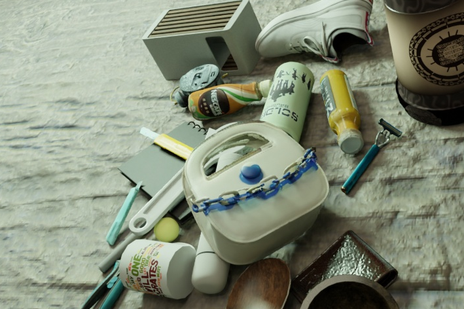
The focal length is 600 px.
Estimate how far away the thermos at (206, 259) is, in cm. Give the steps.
Edges: (234, 152), (207, 294)
Actual size across the line of sight ≈ 22.0 cm
Size in pixels = √((234 - 207)² + (294 - 152)²) = 145 px
Depth = focal length · actual size / size in pixels = 600 · 22.0 / 145 = 91.0 cm
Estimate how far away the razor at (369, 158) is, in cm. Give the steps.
Edges: (397, 128), (341, 190)
Actual size across the line of sight ≈ 13.1 cm
Size in pixels = √((397 - 341)² + (190 - 128)²) = 84 px
Depth = focal length · actual size / size in pixels = 600 · 13.1 / 84 = 93.6 cm
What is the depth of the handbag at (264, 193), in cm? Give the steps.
Edges: (193, 215), (316, 154)
Actual size across the line of sight ≈ 19.9 cm
Size in pixels = √((316 - 193)² + (215 - 154)²) = 137 px
Depth = focal length · actual size / size in pixels = 600 · 19.9 / 137 = 87.2 cm
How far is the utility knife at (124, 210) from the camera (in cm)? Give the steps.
Edges: (139, 182), (108, 244)
Actual size across the line of sight ≈ 11.9 cm
Size in pixels = √((139 - 108)² + (244 - 182)²) = 69 px
Depth = focal length · actual size / size in pixels = 600 · 11.9 / 69 = 103.5 cm
